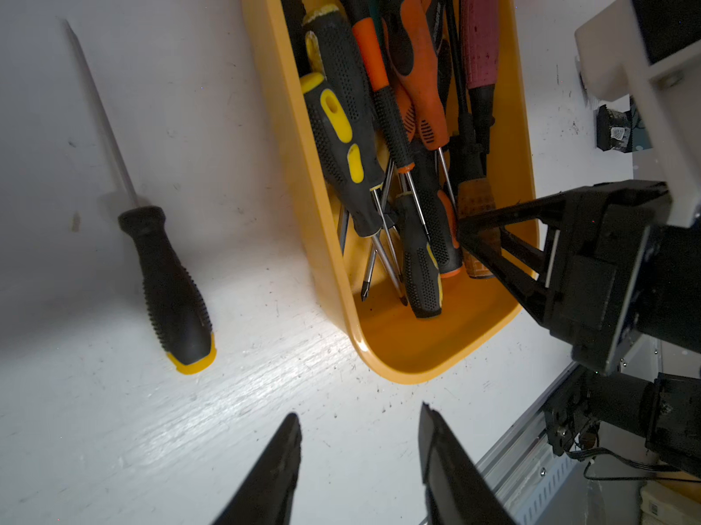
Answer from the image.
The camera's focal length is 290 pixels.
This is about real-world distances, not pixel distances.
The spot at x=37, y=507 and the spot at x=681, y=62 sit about 29.3 centimeters from each other.
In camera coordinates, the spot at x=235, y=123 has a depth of 16.3 centimeters.
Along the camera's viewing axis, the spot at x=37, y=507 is 13.4 centimeters out.
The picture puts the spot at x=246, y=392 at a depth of 17.5 centimeters.
